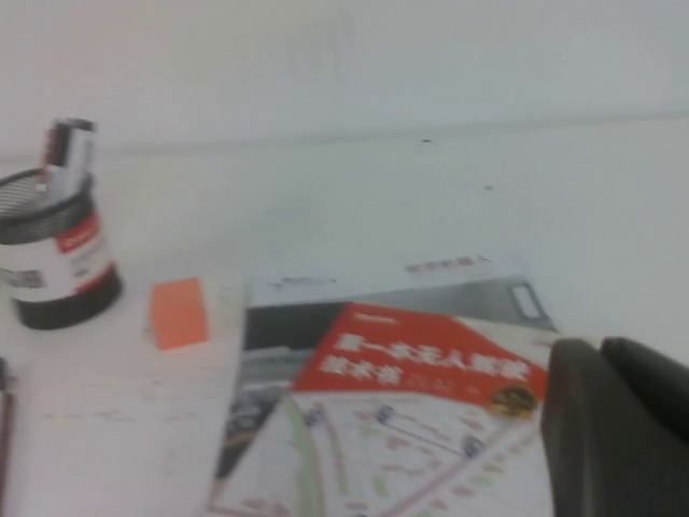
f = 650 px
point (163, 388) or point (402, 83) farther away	point (402, 83)
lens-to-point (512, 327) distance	406 millimeters
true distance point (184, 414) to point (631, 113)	571 millimeters
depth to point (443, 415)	349 millimeters
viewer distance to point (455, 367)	377 millimeters
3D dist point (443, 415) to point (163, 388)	174 millimeters
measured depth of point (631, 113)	701 millimeters
